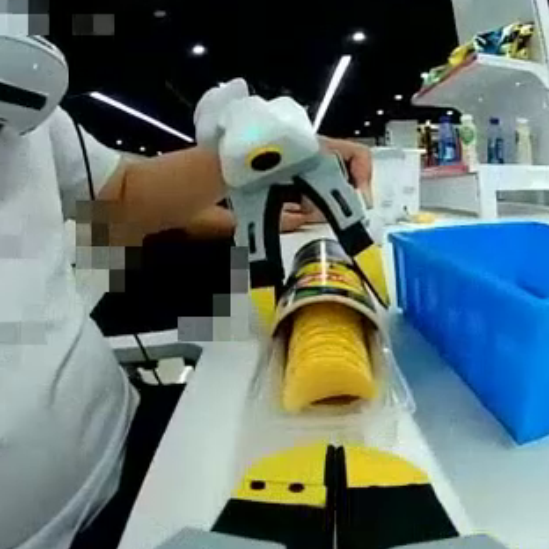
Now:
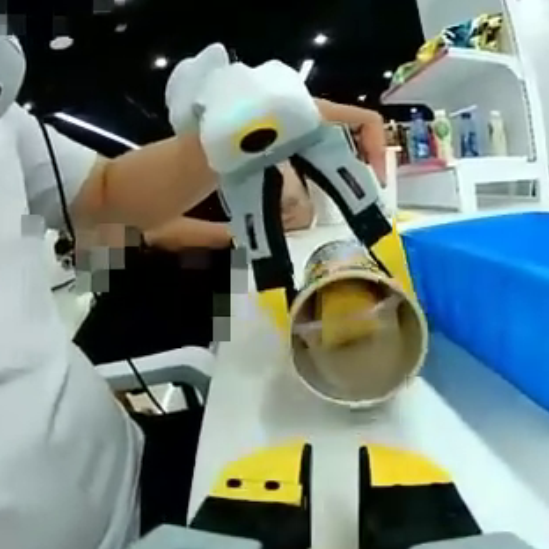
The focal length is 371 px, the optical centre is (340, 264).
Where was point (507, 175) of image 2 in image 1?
[530, 183]
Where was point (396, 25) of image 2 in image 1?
[432, 27]
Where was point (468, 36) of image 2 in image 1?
[499, 43]
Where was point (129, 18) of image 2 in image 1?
[168, 6]
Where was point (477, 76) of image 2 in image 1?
[506, 83]
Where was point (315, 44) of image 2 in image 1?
[353, 41]
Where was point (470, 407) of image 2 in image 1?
[424, 409]
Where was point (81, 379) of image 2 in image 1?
[89, 347]
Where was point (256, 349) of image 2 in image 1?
[245, 336]
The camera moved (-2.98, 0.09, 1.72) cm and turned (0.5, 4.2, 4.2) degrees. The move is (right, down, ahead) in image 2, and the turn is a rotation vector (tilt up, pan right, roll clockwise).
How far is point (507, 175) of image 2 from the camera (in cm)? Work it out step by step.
Same point in image 1: (530, 183)
Lens distortion: too large to triangulate
Depth ≈ 109.8 cm
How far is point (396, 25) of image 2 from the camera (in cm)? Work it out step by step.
Same point in image 1: (432, 27)
Lens distortion: too large to triangulate
Depth ≈ 359.2 cm
